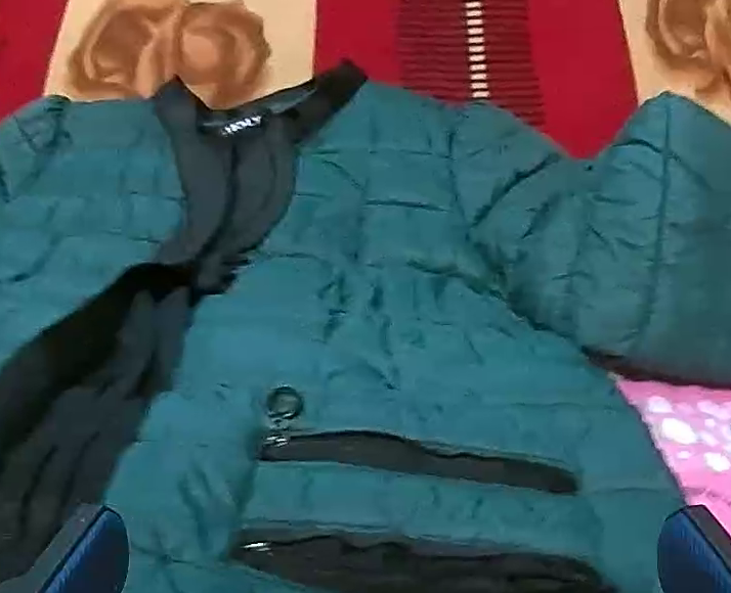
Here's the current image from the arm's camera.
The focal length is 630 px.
> How much more depth does point column 90, row 291 have than point column 231, row 457? Answer in a sentence.
With point column 231, row 457 set to zero depth, point column 90, row 291 sits at 116 mm.
> What's the 3D distance point column 590, row 285 to point column 32, row 588? Answer in a sentence.
The vector from point column 590, row 285 to point column 32, row 588 has a length of 297 mm.
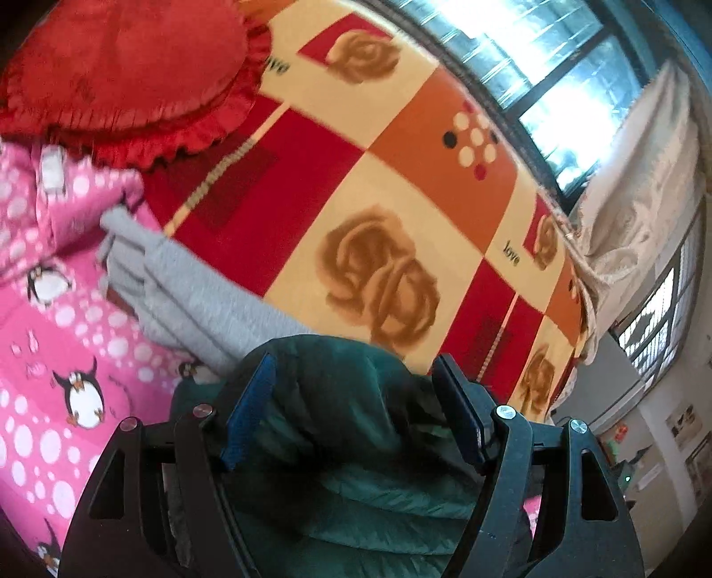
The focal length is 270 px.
> What's the 3D distance point column 537, row 142 to point column 188, row 85? Answer in a sentence.
The vector from point column 537, row 142 to point column 188, row 85 has a length of 1150 mm.
